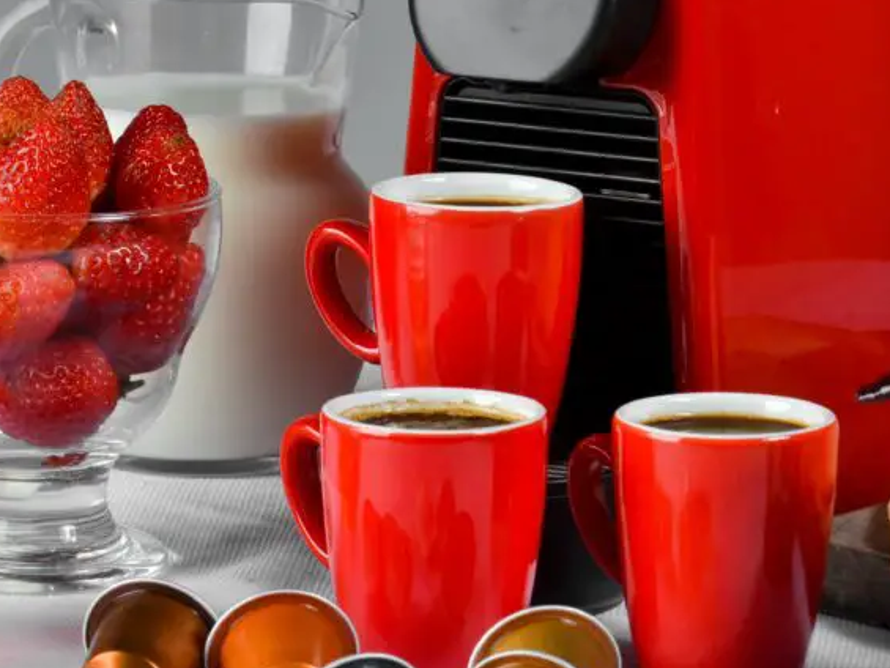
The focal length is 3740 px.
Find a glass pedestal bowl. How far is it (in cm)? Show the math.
Position in the image: (51, 364)
Endpoints: (32, 216), (84, 586)
Size in the image = √((84 − 32)² + (586 − 216)²) = 374 px
True size ≈ 10.4 cm
Depth = focal length × true size ÷ size in the image = 3740 × 10.4 ÷ 374 = 104.0 cm
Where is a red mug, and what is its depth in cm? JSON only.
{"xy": [422, 517], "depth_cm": 95.1}
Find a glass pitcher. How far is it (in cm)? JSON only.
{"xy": [248, 144], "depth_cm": 116.0}
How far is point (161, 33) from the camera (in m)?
1.161
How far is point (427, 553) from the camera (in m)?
0.953
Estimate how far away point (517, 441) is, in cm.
95.5
